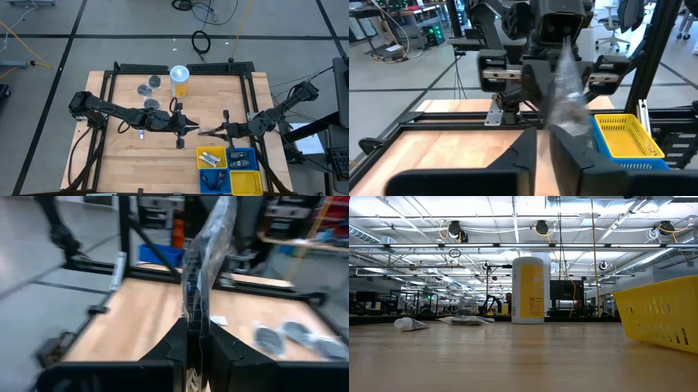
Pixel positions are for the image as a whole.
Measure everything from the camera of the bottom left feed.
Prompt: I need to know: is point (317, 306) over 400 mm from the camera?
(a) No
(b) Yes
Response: (b)

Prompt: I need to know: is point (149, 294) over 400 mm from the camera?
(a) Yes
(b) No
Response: (a)

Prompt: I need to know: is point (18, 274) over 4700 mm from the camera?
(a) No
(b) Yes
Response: (a)

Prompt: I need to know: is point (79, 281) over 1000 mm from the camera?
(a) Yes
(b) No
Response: (a)

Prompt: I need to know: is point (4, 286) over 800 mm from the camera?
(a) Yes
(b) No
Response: (a)

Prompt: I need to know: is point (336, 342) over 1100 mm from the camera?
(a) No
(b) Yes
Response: (a)

